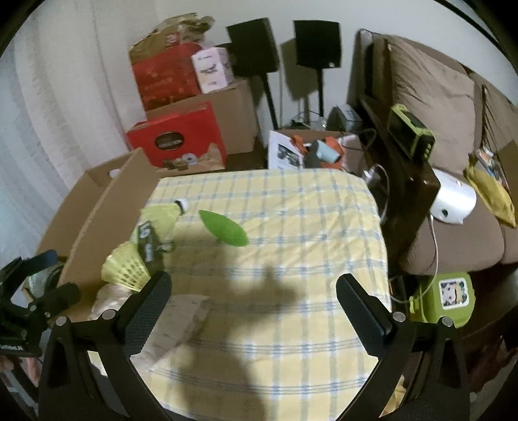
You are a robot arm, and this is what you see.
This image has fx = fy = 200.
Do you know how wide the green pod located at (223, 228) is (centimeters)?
3.5
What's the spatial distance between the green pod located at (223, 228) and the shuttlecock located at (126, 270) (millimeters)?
150
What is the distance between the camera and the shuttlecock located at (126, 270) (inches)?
8.0
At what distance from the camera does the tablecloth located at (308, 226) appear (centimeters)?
27.0
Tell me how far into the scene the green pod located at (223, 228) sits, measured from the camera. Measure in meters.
0.289
